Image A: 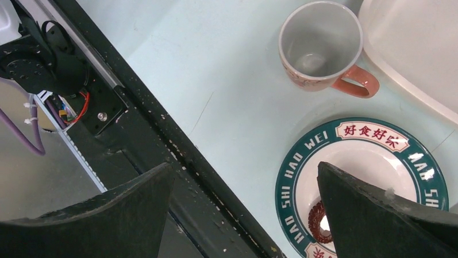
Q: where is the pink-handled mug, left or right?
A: Right
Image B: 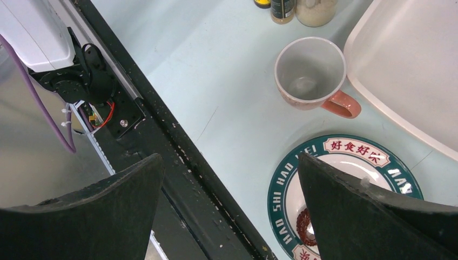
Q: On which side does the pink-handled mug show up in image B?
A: Right
